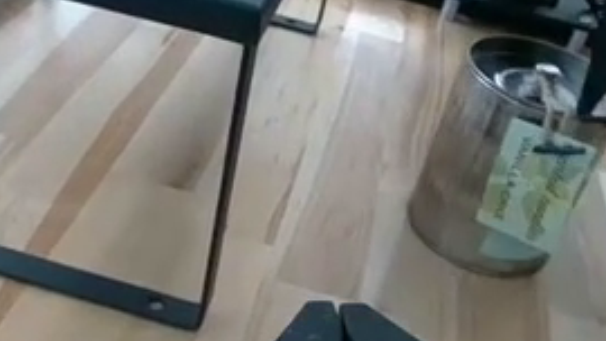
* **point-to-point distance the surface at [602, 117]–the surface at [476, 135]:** 5.2 cm
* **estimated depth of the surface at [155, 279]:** 30.8 cm
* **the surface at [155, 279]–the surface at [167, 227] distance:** 3.5 cm
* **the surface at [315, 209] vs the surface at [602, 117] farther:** The surface at [315, 209]
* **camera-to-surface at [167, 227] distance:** 33.7 cm
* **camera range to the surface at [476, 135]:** 33.0 cm
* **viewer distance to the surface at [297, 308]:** 31.1 cm
